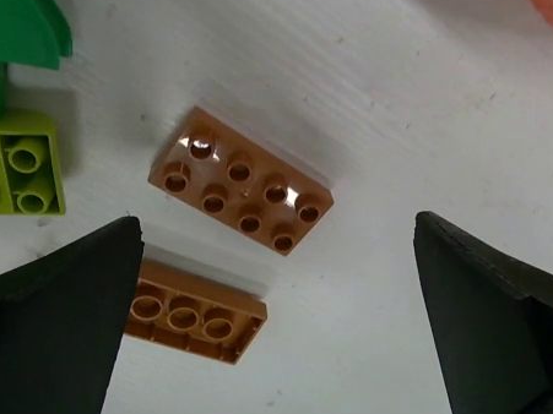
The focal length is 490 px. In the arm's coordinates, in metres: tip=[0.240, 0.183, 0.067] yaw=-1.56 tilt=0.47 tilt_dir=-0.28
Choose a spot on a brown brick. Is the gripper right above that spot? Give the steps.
Brown brick: at (240, 183)
Going straight down, the gripper lands at: (266, 173)
Offset right in the image ≈ -0.010 m
Offset up in the image ≈ -0.001 m
Image right, in the arm's axes = (cos(yaw), sin(yaw)) = (cos(-1.56), sin(-1.56)) = (0.011, -1.000)
Image up, in the arm's axes = (-sin(yaw), cos(yaw)) = (1.000, 0.011)
Move = offset right × image right + offset up × image up = -0.010 × (0.011, -1.000) + (-0.001) × (1.000, 0.011) = (-0.001, 0.010) m
Target = tip + move = (0.240, 0.183) + (-0.001, 0.010) = (0.239, 0.193) m
Distance to move = √((-0.001)² + 0.010²) = 0.010 m
Lined up (within 0.02 m)? 0.010 < 0.02, so yes
